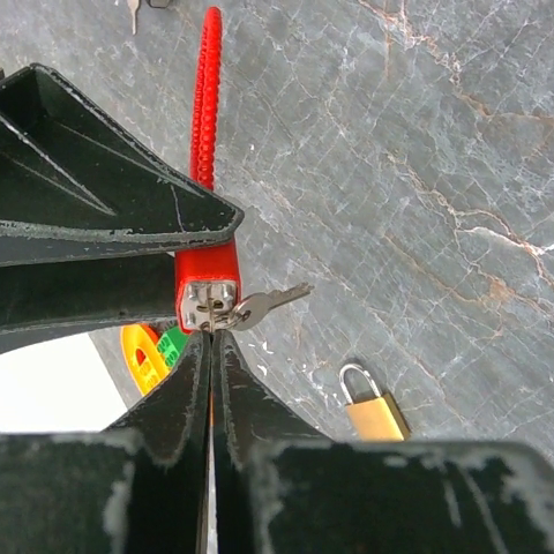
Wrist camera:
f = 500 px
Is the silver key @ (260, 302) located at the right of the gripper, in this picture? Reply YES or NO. YES
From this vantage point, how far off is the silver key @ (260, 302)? Roughly 0.152 m
